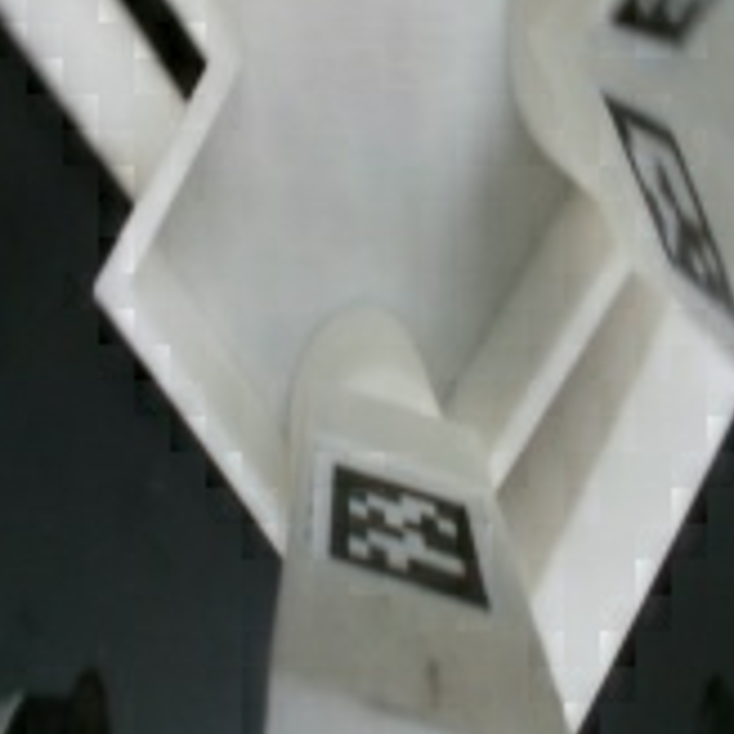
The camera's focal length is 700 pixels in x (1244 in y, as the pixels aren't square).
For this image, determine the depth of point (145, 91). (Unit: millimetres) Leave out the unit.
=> 132
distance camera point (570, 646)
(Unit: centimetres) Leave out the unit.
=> 15.3
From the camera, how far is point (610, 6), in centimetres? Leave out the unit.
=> 10.7
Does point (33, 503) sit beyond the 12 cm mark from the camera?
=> yes
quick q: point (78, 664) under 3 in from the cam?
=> no
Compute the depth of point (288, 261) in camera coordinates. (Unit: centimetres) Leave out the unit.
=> 15.6
